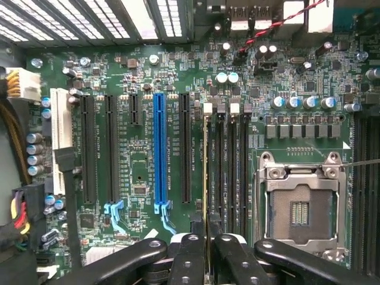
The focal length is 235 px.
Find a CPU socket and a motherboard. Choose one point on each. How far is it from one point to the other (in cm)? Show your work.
CPU socket: at (299, 204), depth ≈ 19.2 cm
Motherboard: at (142, 166), depth ≈ 19.7 cm
Offset across the image ≈ 13.4 cm
Depth offset = 19.7 - 19.2 = 0.5 cm
Distance = sqrt(offset across the image^2 + depth offset^2) = sqrt(13.4^2 + 0.5^2) = 13.4 cm
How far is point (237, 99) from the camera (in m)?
0.184
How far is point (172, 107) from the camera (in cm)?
19.4
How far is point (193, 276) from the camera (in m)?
0.075
